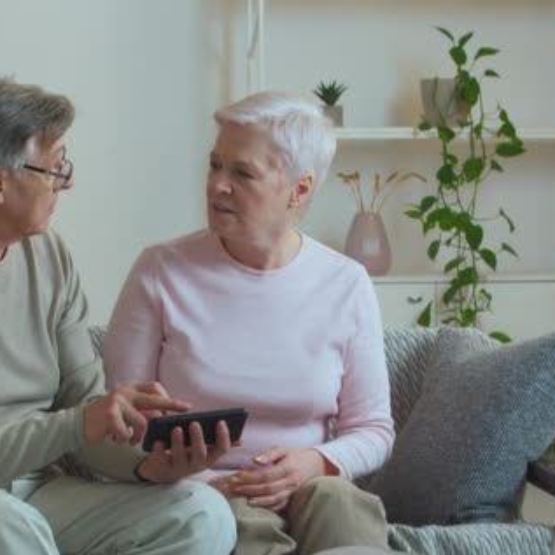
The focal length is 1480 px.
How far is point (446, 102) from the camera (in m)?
5.086
